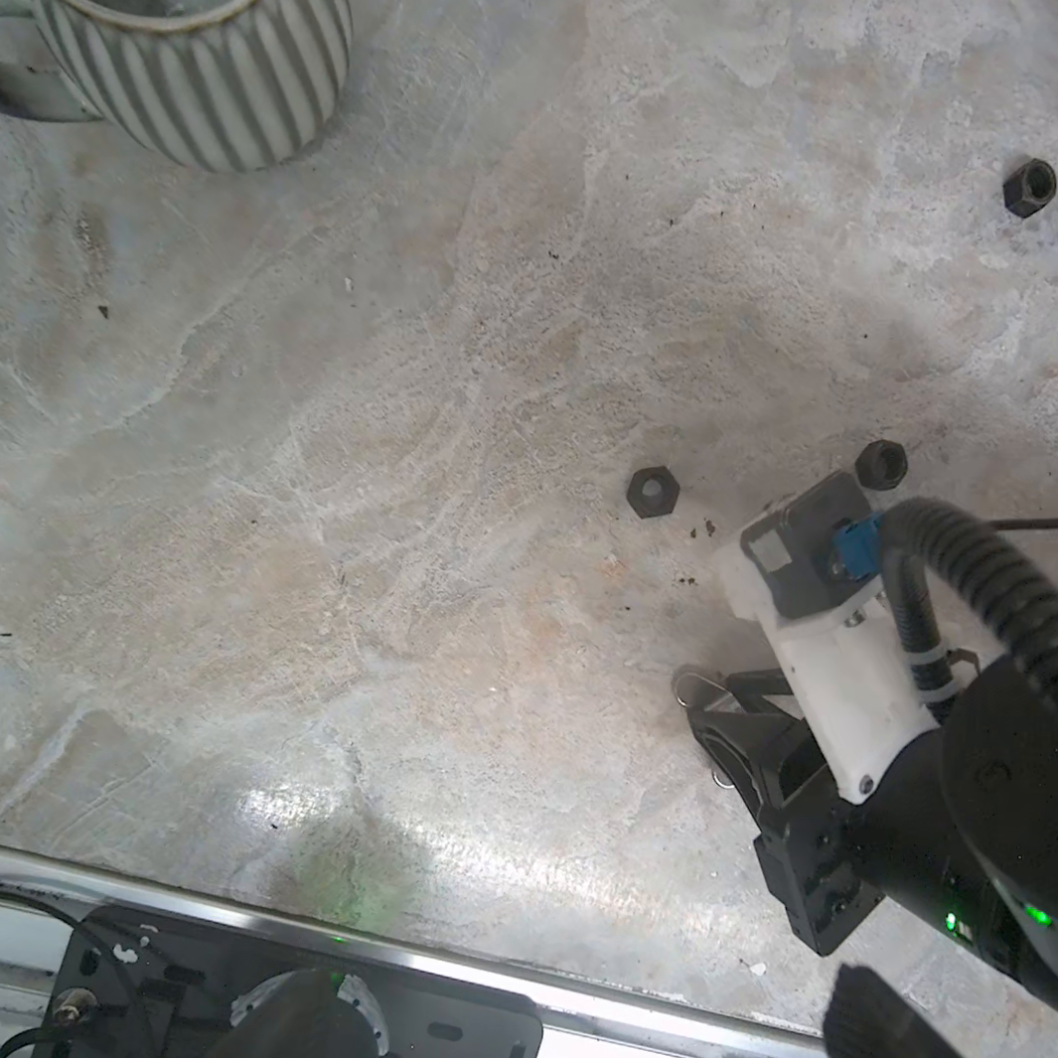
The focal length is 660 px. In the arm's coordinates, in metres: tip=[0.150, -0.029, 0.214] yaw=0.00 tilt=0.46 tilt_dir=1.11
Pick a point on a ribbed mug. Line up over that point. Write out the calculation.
Ribbed mug: pixel (200, 58)
Where the gripper would land: (475, 710)
Error right in the image ≈ -0.085 m
Error up in the image ≈ 0.204 m
Image right, in the arm's axes = (cos(yaw), sin(yaw)) = (cos(0.00), sin(0.00)) = (1.000, 0.000)
Image up, in the arm's axes = (-sin(yaw), cos(yaw)) = (0.000, 1.000)
Move = error right * image right + error up * image up = -0.085 * (1.000, 0.000) + 0.204 * (0.000, 1.000) = (-0.085, 0.204) m
Goal = tip + move = (0.150, -0.029) + (-0.085, 0.204) = (0.065, 0.175) m
Length of the move = sqrt((-0.085)^2 + 0.204^2) = 0.221 m
Lined up already (within 0.02 m)? 0.221 >= 0.02, so no
